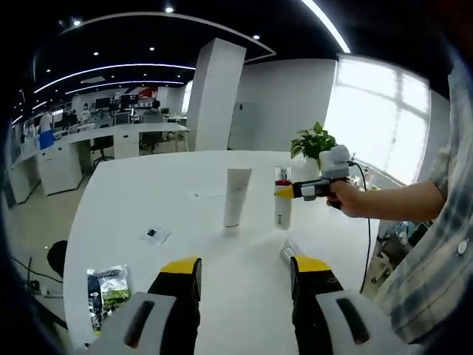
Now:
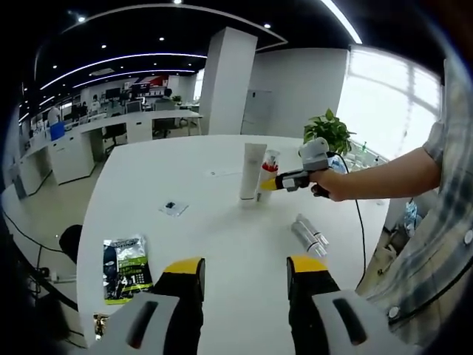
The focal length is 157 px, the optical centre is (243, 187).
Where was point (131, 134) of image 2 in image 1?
[117, 148]
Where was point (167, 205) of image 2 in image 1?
[148, 233]
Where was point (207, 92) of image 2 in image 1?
[195, 105]
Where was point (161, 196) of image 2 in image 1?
[143, 222]
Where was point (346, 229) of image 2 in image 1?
[338, 250]
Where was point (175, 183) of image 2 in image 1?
[157, 207]
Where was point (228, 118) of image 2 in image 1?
[215, 132]
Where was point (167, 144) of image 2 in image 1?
[152, 161]
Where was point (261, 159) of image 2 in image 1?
[245, 184]
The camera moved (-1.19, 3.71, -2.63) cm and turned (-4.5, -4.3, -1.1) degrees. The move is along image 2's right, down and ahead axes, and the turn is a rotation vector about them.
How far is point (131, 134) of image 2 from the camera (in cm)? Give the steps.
In image 1: (117, 148)
Lens distortion: too large to triangulate
Depth by eye ~ 166.8 cm
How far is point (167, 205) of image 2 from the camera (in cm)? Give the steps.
In image 1: (148, 233)
Lens distortion: too large to triangulate
Depth by eye ~ 39.7 cm
